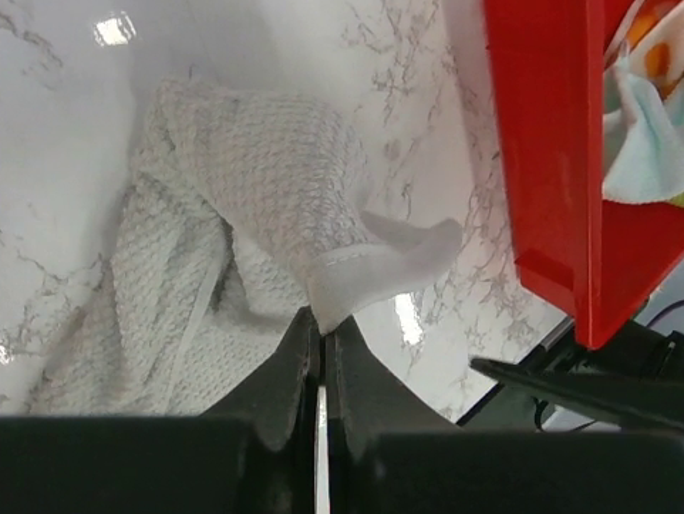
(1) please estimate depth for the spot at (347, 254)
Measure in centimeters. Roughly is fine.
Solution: Looks like 14 centimeters.
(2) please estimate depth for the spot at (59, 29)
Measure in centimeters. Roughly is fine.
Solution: Looks like 19 centimeters.
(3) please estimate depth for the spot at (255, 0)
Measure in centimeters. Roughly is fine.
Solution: Looks like 24 centimeters.
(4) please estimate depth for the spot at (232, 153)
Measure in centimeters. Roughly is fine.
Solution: Looks like 17 centimeters.
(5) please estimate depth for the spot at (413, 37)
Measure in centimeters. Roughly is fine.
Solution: Looks like 30 centimeters.
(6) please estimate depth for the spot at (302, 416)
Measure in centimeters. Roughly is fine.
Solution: Looks like 8 centimeters.
